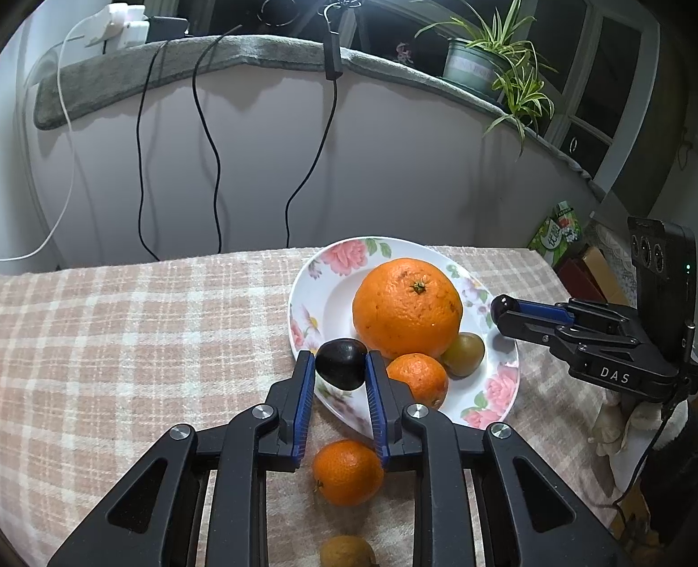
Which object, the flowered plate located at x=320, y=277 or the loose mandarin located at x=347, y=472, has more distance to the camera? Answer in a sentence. I think the flowered plate.
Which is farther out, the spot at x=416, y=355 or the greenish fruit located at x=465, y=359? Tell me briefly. The greenish fruit located at x=465, y=359, I'd say.
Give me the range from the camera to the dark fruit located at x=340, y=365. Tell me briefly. Approximately 4.5 in.
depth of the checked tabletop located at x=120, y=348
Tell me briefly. Looks like 5.3 in.
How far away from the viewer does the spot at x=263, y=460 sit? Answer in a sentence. The spot at x=263, y=460 sits about 2.5 in away.
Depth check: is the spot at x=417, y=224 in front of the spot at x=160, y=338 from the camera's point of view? No.
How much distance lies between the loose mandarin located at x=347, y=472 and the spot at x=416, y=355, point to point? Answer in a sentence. They're about 2.7 in apart.
